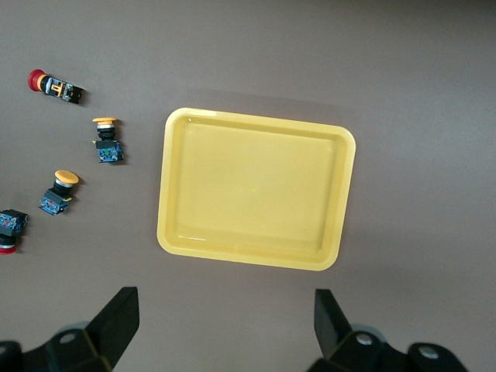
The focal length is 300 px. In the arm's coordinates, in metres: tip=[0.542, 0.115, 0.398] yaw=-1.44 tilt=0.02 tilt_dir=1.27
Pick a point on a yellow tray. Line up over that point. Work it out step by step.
Yellow tray: pixel (253, 187)
Going straight down, the gripper lands at: (246, 196)
Offset right in the image: about 0.013 m
Offset up in the image: about 0.015 m
Image right, in the arm's axes = (cos(yaw), sin(yaw)) = (cos(-1.44), sin(-1.44)) = (0.130, -0.991)
Image up, in the arm's axes = (-sin(yaw), cos(yaw)) = (0.991, 0.130)
Move = offset right * image right + offset up * image up = 0.013 * (0.130, -0.991) + 0.015 * (0.991, 0.130) = (0.017, -0.011) m
Goal = tip + move = (0.542, 0.115) + (0.017, -0.011) = (0.559, 0.104) m
Distance to move = sqrt(0.017^2 + (-0.011)^2) = 0.02025 m
Already lined up (within 0.02 m)? 0.02025 >= 0.02, so no
